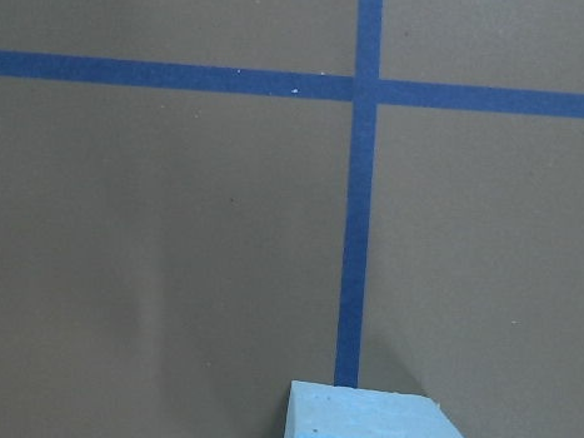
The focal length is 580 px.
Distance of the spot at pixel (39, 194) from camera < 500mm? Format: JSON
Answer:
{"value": true}
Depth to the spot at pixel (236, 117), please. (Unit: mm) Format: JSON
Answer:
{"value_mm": 241}
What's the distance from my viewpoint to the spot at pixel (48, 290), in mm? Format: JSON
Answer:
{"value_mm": 242}
